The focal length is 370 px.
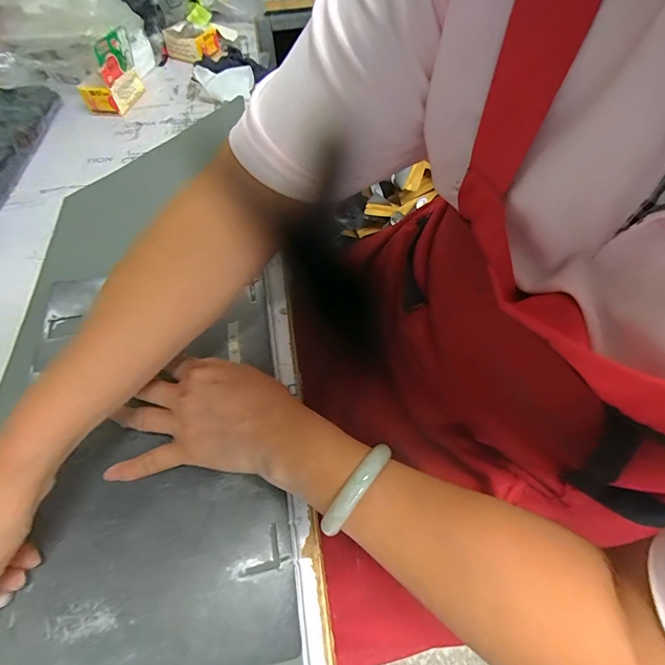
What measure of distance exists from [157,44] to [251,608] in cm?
99.6

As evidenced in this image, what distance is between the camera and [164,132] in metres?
0.640

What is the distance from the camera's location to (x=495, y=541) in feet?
0.676

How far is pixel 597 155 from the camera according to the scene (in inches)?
6.92

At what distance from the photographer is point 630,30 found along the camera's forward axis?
0.147m

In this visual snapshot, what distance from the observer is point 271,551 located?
0.849 feet

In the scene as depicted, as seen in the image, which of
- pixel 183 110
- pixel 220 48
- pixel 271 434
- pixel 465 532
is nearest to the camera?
pixel 465 532

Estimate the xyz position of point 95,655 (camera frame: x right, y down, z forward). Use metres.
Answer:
(-0.146, 0.200, 0.231)

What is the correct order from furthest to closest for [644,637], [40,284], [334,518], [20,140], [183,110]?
1. [183,110]
2. [20,140]
3. [40,284]
4. [334,518]
5. [644,637]

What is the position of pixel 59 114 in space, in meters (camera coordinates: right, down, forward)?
(-0.473, -0.377, 0.648)

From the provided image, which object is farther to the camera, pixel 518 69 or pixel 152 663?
pixel 152 663

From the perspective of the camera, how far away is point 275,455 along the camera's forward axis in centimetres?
26.0

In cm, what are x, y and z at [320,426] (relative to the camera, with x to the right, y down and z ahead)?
(-0.8, 6.7, 26.6)

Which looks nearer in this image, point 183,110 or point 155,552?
point 155,552

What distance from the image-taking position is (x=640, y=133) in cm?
16.4

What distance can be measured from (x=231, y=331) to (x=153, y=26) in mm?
811

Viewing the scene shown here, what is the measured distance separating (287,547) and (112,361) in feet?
0.562

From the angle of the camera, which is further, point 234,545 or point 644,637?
point 234,545

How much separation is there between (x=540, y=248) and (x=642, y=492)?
204 mm

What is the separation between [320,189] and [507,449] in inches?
9.69

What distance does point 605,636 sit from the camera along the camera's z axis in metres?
0.168

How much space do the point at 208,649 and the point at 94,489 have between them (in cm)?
14.1

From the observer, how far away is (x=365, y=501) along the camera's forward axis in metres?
0.235
